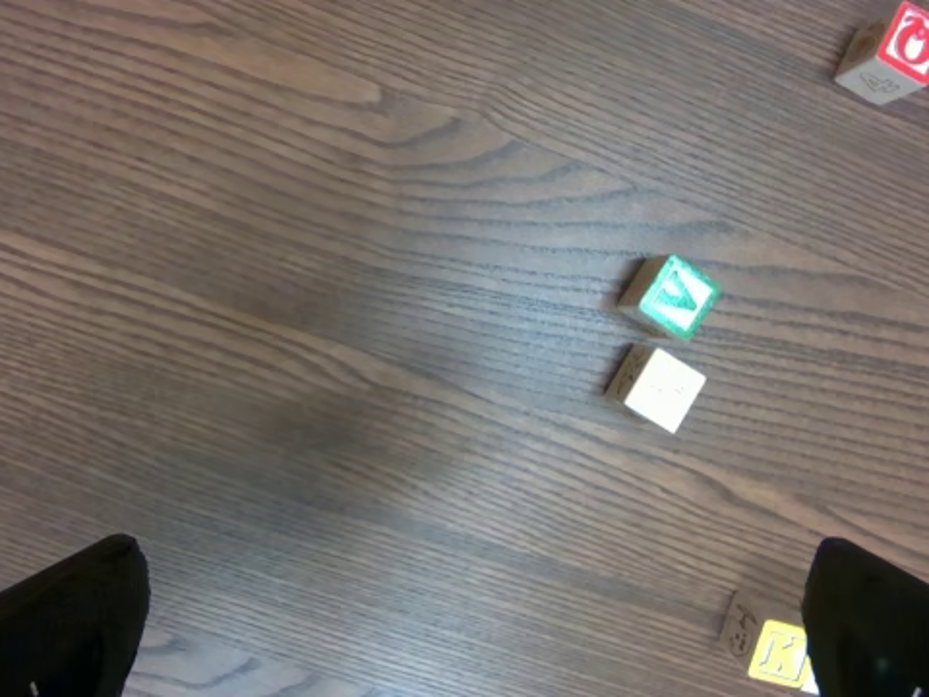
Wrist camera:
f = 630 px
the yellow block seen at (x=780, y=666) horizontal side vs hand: Right
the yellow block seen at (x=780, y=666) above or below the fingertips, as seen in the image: Below
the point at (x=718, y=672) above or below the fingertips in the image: Below
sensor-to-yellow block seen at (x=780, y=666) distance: 0.303m
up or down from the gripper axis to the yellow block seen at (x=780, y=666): Down
